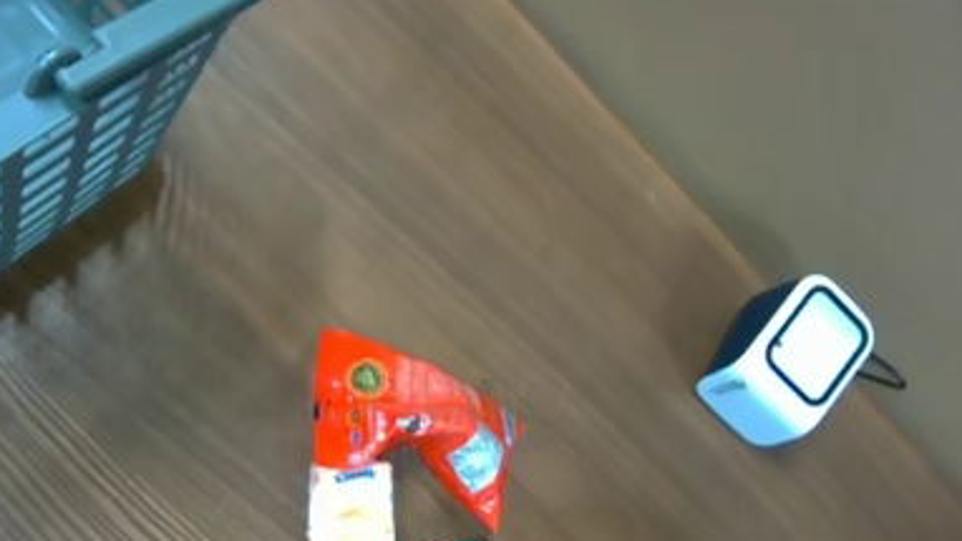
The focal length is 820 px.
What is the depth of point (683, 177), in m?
0.74
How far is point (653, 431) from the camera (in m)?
0.66
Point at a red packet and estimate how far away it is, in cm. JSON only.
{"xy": [389, 401], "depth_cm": 52.9}
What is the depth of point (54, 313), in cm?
50.2
